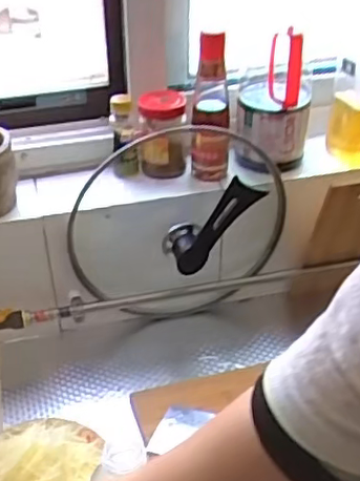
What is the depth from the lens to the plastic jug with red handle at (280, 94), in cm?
90.9
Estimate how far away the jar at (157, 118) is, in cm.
92.6
